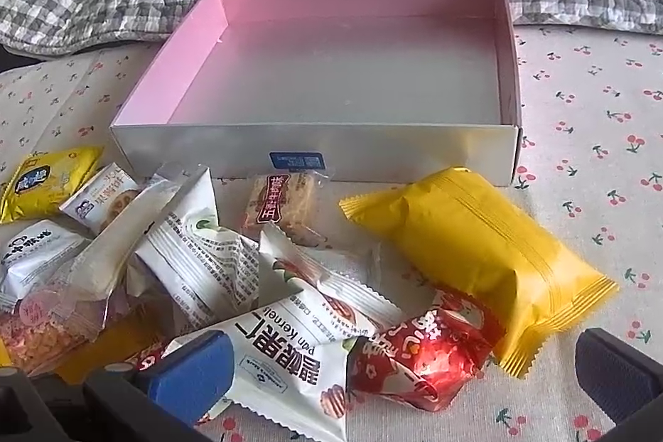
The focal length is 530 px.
Question: the red foil packet @ (418, 364) broader than 3.6 inches
(A) Yes
(B) No
Answer: B

Question: Give me the range from the camera to the pink box @ (355, 75).
(A) 3.2 inches
(B) 6.9 inches
(C) 15.0 inches
Answer: C

